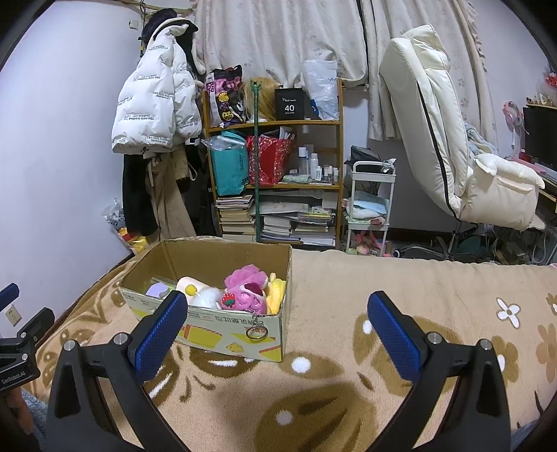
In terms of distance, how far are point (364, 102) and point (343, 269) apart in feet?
3.543

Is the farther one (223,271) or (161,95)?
(161,95)

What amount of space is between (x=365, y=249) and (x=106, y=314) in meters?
1.123

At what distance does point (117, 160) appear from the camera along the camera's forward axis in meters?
0.986

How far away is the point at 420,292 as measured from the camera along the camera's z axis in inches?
13.78

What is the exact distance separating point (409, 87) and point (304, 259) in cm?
72.8

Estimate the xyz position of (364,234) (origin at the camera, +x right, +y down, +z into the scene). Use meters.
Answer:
(0.535, 0.025, 1.249)

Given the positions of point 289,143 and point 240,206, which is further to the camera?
point 240,206

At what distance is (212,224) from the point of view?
1.255 m

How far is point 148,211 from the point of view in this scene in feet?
3.313

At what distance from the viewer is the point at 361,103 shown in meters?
1.033

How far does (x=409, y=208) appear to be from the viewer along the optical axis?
48.46 inches

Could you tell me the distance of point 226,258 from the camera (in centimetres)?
36.0

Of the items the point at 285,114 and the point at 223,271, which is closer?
the point at 223,271

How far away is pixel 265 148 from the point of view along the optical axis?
989 millimetres

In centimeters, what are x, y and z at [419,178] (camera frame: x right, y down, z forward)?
(62.2, -22.8, 77.5)

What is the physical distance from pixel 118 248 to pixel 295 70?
57.65 inches
